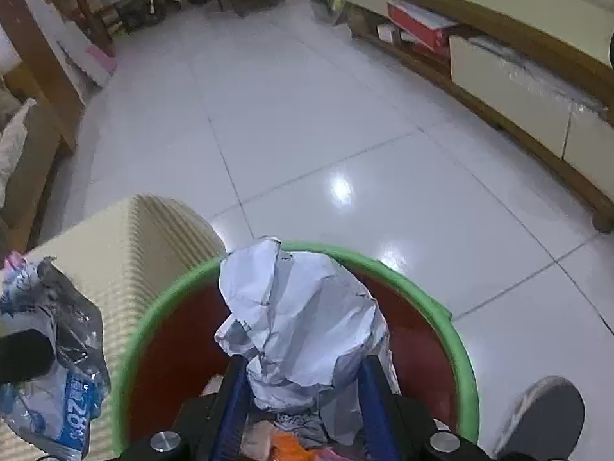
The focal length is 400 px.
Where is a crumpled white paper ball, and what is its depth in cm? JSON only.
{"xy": [295, 313], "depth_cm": 10.3}
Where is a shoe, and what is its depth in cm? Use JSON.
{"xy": [546, 416], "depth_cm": 53.6}
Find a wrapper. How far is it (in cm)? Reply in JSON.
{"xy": [65, 352], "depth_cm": 15.8}
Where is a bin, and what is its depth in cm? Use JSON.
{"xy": [463, 371], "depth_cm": 21.5}
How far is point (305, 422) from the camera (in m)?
0.106
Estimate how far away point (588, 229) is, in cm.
76.2
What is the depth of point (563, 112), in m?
0.709
